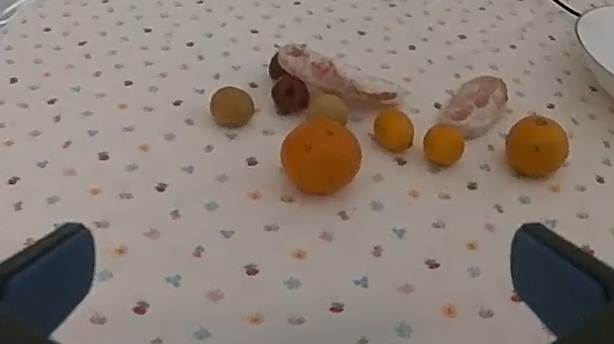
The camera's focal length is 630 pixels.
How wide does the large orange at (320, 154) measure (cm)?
4.0
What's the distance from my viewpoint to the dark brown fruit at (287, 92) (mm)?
404
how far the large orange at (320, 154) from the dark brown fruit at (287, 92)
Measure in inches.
3.3
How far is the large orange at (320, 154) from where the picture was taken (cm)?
32.7
